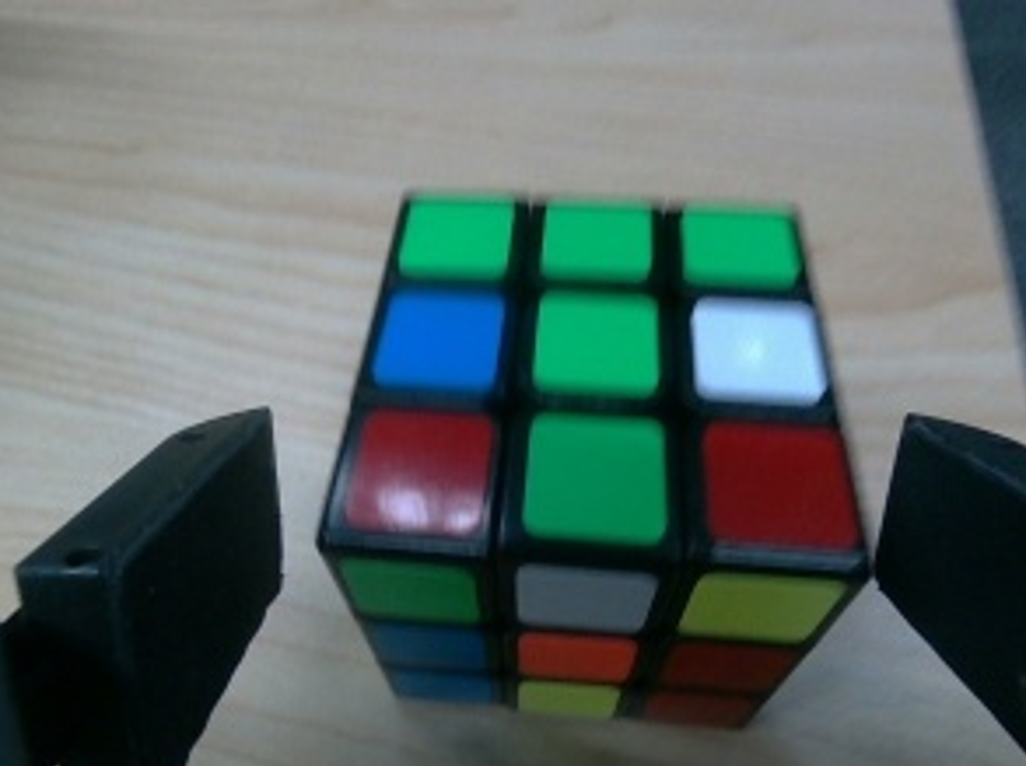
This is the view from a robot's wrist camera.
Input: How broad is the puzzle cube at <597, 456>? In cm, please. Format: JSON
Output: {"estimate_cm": 5.5}
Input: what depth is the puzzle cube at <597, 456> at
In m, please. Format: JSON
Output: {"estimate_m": 0.082}
